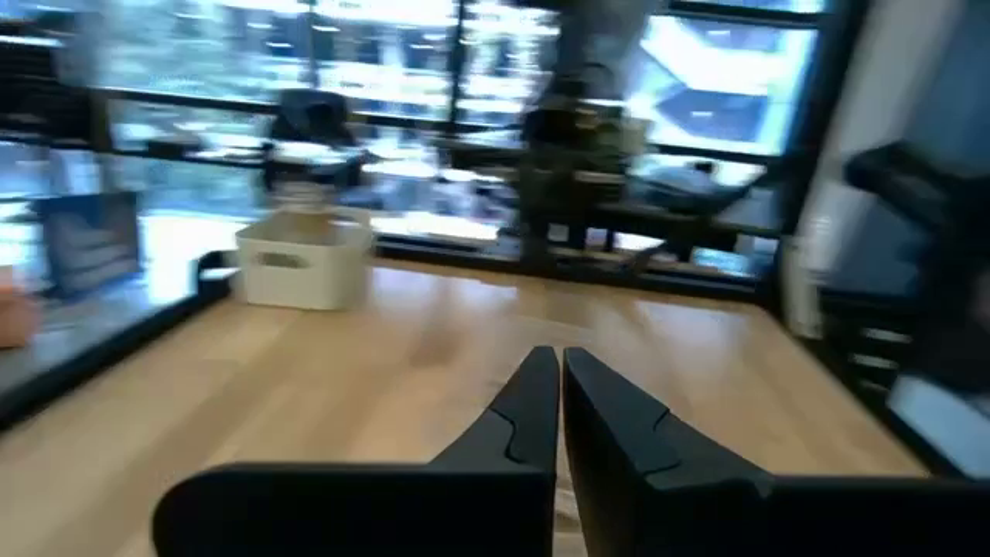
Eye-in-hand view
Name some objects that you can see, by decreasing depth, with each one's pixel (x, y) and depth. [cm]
1. orange object: [19, 316], 198.9 cm
2. white storage bin: [285, 259], 56.8 cm

